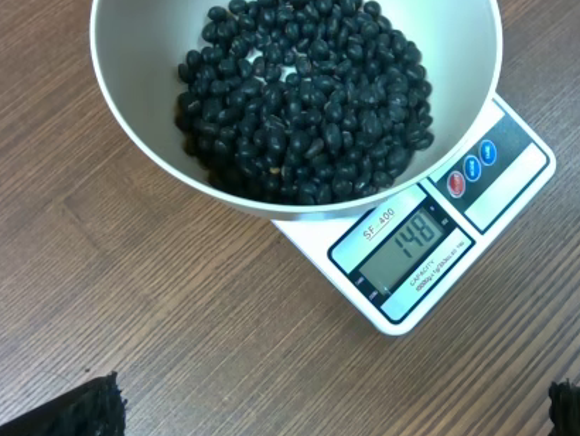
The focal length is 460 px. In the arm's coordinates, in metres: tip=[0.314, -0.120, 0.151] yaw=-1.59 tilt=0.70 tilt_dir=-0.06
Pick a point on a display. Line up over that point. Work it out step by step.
Display: pixel (418, 237)
Where the gripper would land: (334, 376)
Offset right in the picture ≈ 0.045 m
Offset up in the picture ≈ 0.076 m
Picture right, in the arm's axes = (cos(yaw), sin(yaw)) = (cos(-1.59), sin(-1.59)) = (-0.019, -1.000)
Picture up, in the arm's axes = (-sin(yaw), cos(yaw)) = (1.000, -0.019)
Move = offset right × picture right + offset up × picture up = 0.045 × (-0.019, -1.000) + 0.076 × (1.000, -0.019) = (0.075, -0.046) m
Goal = tip + move = (0.314, -0.120) + (0.075, -0.046) = (0.389, -0.166) m
Distance to move = √(0.075² + (-0.046)²) = 0.088 m
Lined up before the move (within 0.02 m)? 0.088 ≥ 0.02, so no
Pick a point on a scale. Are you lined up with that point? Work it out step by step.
Scale: pixel (395, 254)
Where the gripper would land: (334, 376)
Offset right in the picture ≈ 0.032 m
Offset up in the picture ≈ 0.067 m
Picture right, in the arm's axes = (cos(yaw), sin(yaw)) = (cos(-1.59), sin(-1.59)) = (-0.019, -1.000)
Picture up, in the arm's axes = (-sin(yaw), cos(yaw)) = (1.000, -0.019)
Move = offset right × picture right + offset up × picture up = 0.032 × (-0.019, -1.000) + 0.067 × (1.000, -0.019) = (0.066, -0.033) m
Goal = tip + move = (0.314, -0.120) + (0.066, -0.033) = (0.380, -0.153) m
Distance to move = √(0.066² + (-0.033)²) = 0.074 m
Lined up (within 0.02 m)? 0.074 ≥ 0.02, so no
